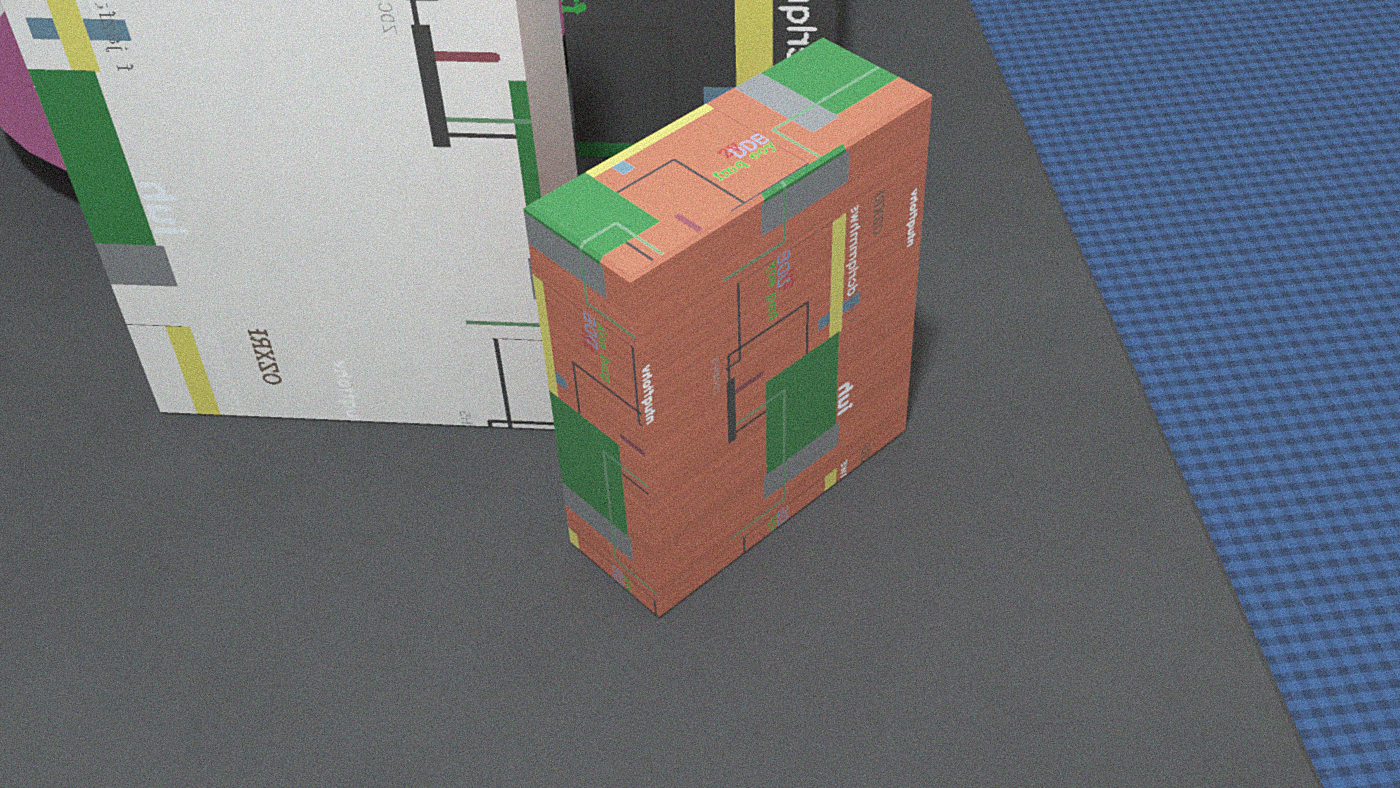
I'm wondering how far the spot at pixel (367,79) is from the box at (731,314). A rough figure will do. Answer: roughly 0.08 m
Checking: how far is the box at (731,314) from my camera right now? A rough figure will do. Answer: roughly 0.28 m
Less than 0.43 m between the lens and the spot at pixel (658,344)? Yes or no? Answer: yes
